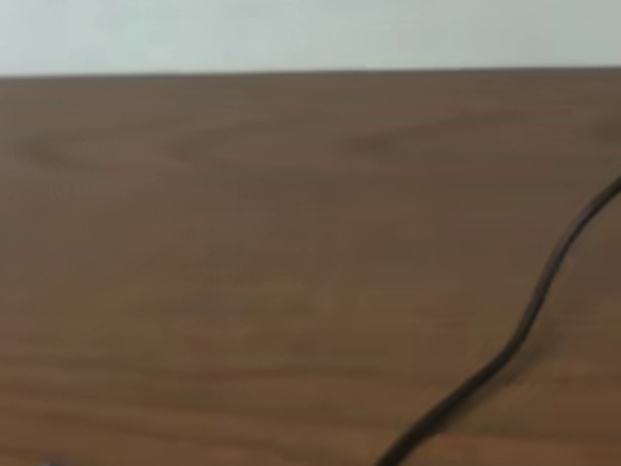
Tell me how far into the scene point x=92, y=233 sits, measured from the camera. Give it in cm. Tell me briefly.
The picture puts point x=92, y=233 at a depth of 52.3 centimeters.
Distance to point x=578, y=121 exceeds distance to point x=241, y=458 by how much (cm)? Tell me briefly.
The extra depth of point x=578, y=121 over point x=241, y=458 is 17.6 centimeters.
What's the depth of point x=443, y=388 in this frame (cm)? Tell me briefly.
Looking through the camera, point x=443, y=388 is about 36.8 centimeters away.
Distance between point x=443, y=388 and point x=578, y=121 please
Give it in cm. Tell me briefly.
The distance of point x=443, y=388 from point x=578, y=121 is about 23.3 centimeters.
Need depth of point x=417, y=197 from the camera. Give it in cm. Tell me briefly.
The depth of point x=417, y=197 is 49.4 centimeters.
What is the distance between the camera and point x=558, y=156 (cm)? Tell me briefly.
The distance from the camera to point x=558, y=156 is 50.5 centimeters.
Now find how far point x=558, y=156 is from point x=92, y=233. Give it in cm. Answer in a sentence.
The direct distance between point x=92, y=233 and point x=558, y=156 works out to 24.4 centimeters.
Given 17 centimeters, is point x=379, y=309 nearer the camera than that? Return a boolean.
false
